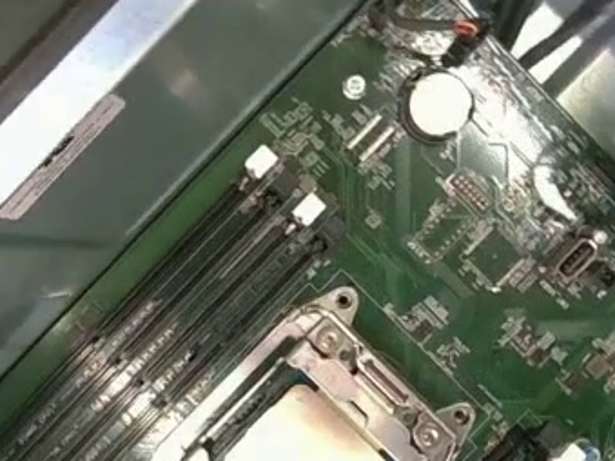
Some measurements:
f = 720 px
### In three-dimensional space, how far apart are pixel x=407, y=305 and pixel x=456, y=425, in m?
Approx. 0.044 meters.

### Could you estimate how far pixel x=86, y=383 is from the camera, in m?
Approx. 0.235 meters.

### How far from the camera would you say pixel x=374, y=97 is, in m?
Approx. 0.244 meters.

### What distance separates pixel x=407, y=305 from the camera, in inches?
Approx. 9.5 inches.

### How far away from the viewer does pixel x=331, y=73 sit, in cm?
Approx. 24.3 centimeters.

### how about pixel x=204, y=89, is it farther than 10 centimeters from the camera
Yes.

